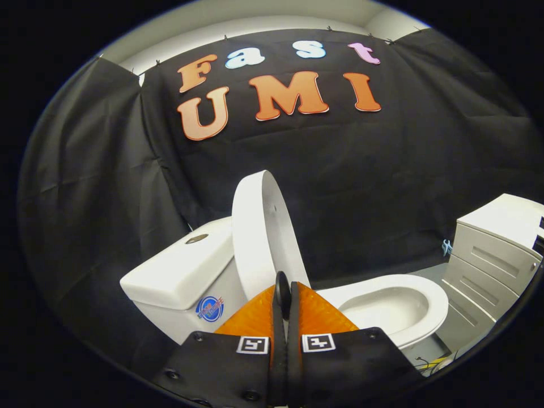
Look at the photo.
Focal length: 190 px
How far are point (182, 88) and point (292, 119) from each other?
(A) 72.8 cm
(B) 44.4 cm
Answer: A
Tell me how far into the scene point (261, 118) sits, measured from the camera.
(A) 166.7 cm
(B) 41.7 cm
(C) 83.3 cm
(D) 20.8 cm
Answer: C
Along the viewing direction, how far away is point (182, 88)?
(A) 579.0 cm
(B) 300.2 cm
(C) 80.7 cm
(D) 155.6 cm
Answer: C
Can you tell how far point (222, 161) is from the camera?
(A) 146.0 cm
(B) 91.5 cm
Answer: B
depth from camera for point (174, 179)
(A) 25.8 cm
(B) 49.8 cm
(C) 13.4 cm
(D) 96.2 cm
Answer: D
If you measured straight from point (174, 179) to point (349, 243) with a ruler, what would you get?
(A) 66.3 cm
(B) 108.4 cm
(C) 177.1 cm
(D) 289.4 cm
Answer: B
